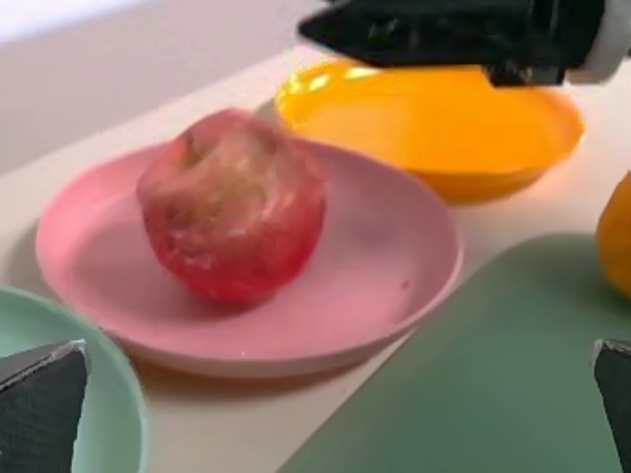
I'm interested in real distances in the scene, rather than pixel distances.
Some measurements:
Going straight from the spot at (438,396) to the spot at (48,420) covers 0.214 m.
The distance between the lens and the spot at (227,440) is 0.252 m.
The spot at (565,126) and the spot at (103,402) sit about 0.354 m from each other.
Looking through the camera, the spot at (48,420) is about 0.083 m away.
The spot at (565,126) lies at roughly 0.479 m from the camera.
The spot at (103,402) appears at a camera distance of 0.243 m.
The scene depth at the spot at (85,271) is 0.318 m.
